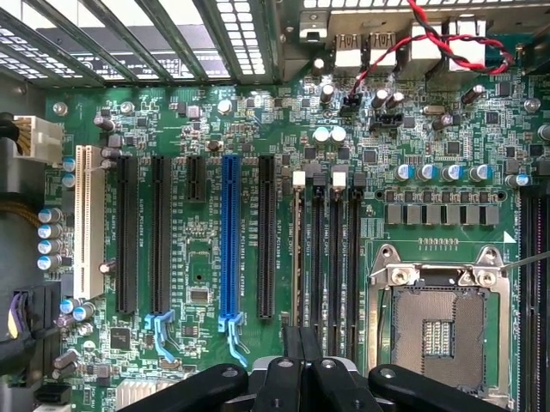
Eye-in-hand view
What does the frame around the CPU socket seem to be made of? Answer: It seems to be made of metal.
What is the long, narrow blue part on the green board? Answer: It is an expansion card slot.
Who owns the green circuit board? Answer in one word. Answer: Unknown
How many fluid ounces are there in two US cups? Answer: 16 fluid ounces
what depth is the CPU socket seen at (440,330) at
(Unit: inches) Answer in JSON. Answer: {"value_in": 7.4}
Report the depth value at the glossy green motherboard seen at (206,282). (Unit: inches) Answer in JSON. Answer: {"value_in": 7.8}
What distance separates the glossy green motherboard seen at (206,282) from pixel (320,218)? (Unit: inches) Answer in JSON. Answer: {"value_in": 3.0}
